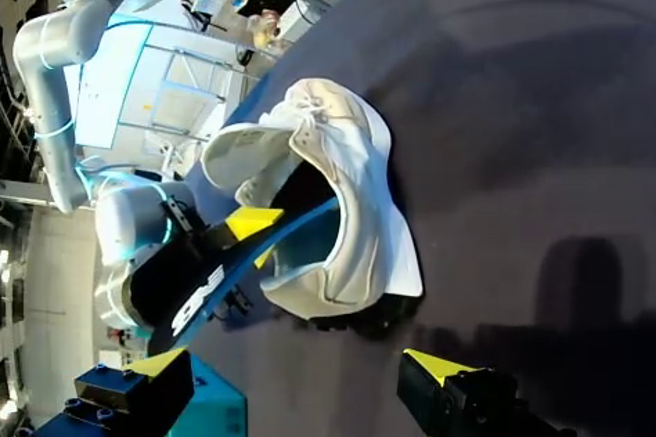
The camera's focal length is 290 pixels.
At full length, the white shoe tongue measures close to 0.070 metres.
